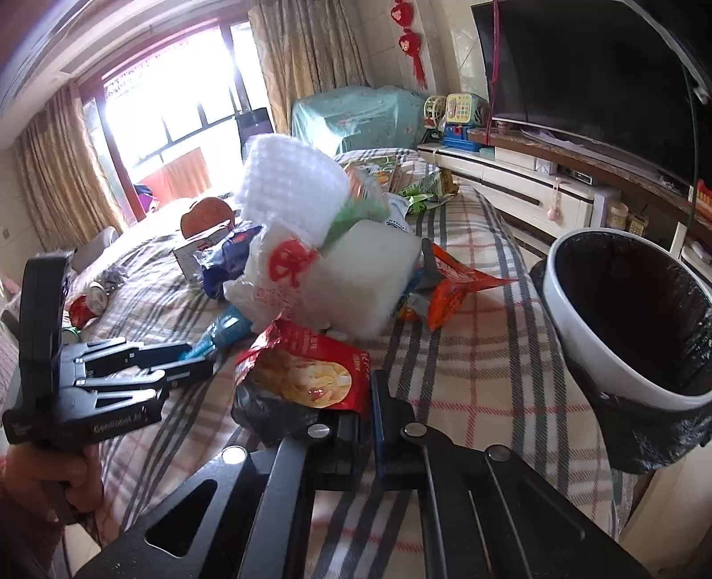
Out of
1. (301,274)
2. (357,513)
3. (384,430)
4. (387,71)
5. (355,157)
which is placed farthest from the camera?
(387,71)

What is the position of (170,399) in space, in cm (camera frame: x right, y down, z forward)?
(-15.6, 7.6, 17.5)

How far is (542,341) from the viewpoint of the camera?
138 mm

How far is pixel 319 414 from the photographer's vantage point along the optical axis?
95mm

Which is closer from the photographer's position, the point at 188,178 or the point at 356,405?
the point at 356,405

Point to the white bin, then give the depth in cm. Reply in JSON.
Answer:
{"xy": [574, 321], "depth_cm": 12.6}

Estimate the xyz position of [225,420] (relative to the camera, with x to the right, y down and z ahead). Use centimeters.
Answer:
(-9.1, 7.6, 15.6)

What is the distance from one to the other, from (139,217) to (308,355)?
2938mm

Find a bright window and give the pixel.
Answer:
(178, 112)

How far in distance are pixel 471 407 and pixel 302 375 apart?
3.57 inches

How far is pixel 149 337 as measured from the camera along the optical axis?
9.65 inches

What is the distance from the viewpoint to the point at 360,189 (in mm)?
183

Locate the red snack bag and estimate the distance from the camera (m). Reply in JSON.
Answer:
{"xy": [307, 370], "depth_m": 0.107}

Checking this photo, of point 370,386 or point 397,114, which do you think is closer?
point 370,386

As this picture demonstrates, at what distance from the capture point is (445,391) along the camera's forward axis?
14.4cm

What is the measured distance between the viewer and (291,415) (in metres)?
0.097

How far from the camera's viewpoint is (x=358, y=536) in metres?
0.095

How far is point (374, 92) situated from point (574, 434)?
7.431 ft

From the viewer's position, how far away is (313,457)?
71 mm

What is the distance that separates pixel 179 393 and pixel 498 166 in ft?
4.526

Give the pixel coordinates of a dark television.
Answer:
[592, 71]
